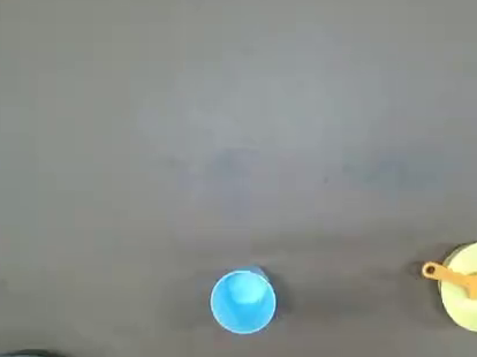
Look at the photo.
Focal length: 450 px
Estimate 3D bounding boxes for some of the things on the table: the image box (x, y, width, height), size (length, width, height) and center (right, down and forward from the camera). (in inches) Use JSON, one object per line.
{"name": "blue cup", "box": [211, 266, 66, 68], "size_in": [3.0, 2.7, 2.6], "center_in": [0.3, 6.0, 21.9]}

